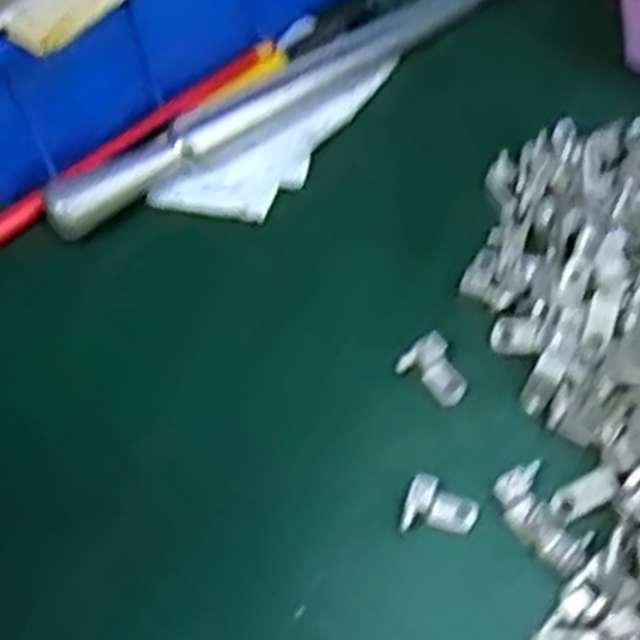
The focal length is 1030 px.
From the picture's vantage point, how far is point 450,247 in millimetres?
407

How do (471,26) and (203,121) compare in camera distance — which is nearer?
(203,121)

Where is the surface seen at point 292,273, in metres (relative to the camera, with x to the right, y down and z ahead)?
(-0.011, -0.019, 0.412)

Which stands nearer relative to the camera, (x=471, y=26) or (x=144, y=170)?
(x=144, y=170)

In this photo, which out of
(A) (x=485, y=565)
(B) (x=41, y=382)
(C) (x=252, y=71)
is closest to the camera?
(A) (x=485, y=565)

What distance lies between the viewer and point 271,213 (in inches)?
16.70

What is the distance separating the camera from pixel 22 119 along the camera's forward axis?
39.5cm

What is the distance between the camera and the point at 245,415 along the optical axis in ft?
1.24

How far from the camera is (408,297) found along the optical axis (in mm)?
399

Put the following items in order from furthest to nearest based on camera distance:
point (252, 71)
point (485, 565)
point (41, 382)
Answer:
point (252, 71) → point (41, 382) → point (485, 565)

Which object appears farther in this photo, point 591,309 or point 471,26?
point 471,26

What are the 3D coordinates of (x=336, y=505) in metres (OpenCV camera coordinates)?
(0.006, 0.064, 0.353)

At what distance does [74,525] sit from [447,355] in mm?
147

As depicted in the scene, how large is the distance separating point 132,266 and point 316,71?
11.8 centimetres

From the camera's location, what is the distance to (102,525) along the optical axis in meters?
0.36

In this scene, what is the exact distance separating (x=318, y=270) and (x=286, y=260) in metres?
0.01

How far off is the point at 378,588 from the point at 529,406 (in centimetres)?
8.4

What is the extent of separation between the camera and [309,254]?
416 millimetres

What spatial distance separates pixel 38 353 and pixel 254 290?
0.09 m

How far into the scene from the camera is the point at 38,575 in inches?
14.15

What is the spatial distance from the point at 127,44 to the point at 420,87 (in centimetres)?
12.8

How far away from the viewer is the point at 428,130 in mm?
438

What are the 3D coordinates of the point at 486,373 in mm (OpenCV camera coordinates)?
(61, 20, 374)
